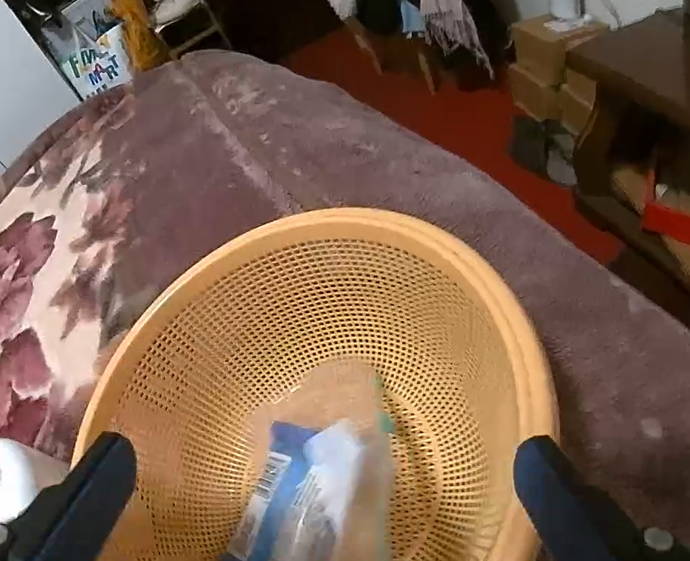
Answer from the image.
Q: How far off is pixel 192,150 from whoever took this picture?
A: 620 millimeters.
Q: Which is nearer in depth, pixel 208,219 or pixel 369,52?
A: Pixel 208,219.
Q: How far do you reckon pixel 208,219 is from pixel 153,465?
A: 291 millimeters.
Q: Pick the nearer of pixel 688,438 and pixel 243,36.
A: Pixel 688,438.
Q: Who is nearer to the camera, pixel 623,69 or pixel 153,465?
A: Pixel 153,465.
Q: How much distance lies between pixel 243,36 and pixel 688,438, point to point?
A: 2332 millimeters.
